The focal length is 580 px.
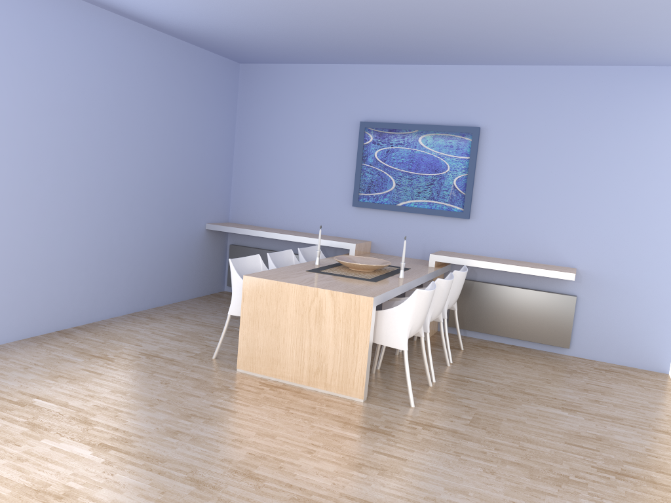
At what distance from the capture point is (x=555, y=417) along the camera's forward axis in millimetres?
3937

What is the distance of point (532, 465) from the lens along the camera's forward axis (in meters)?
3.19

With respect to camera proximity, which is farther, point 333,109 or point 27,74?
point 333,109

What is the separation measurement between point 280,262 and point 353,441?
2.25m

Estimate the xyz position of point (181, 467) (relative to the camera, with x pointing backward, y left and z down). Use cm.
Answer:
(-284, 75, 105)

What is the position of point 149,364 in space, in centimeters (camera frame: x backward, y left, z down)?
(-425, 136, 83)

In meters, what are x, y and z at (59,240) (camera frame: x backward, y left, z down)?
(-4.76, 2.26, -0.09)

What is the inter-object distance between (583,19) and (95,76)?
3819mm

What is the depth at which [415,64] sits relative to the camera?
592 centimetres

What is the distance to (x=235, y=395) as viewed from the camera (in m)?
3.81

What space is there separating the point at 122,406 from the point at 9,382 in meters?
0.82

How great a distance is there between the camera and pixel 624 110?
521 cm

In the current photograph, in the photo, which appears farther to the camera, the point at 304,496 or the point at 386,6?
the point at 386,6

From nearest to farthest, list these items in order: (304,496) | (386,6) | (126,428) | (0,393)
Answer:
1. (304,496)
2. (126,428)
3. (0,393)
4. (386,6)

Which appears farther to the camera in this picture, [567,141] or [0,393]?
[567,141]

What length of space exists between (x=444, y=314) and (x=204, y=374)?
2.08 m

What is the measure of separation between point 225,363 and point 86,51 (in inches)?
109

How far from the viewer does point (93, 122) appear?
193 inches

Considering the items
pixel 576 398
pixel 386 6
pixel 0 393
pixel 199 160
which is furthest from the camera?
pixel 199 160

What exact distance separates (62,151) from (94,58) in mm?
839

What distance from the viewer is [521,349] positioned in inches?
221

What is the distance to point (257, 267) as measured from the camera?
4799 mm

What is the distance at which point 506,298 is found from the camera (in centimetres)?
567
